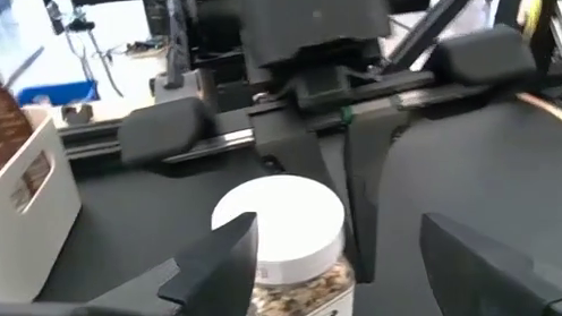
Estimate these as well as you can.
1. Tell me the distance from the viewpoint to pixel (311, 193). [mm] Answer in a sentence.
It's roughly 136 mm from the lens.
2. Tell me the distance from the viewpoint to pixel (102, 273). [mm] Answer in a sentence.
It's roughly 248 mm from the lens.
3. Tell me the distance from the viewpoint to pixel (289, 206). [mm] Answer in a sentence.
It's roughly 130 mm from the lens.
4. Tell me the distance from the viewpoint to pixel (288, 50). [mm] Answer in a sentence.
It's roughly 121 mm from the lens.
5. Tell me the distance from the viewpoint to pixel (78, 296). [mm] Answer in a sentence.
It's roughly 234 mm from the lens.
6. Tell me the distance from the viewpoint to pixel (226, 281). [mm] Answer in a sentence.
It's roughly 76 mm from the lens.
7. Give me the range from the camera to pixel (13, 1). [mm] Tell me briefly.
4491 mm.
8. Report the point-to-point distance between pixel (288, 50) and pixel (102, 273). [mm] Answer in a sentence.
It comes to 207 mm.
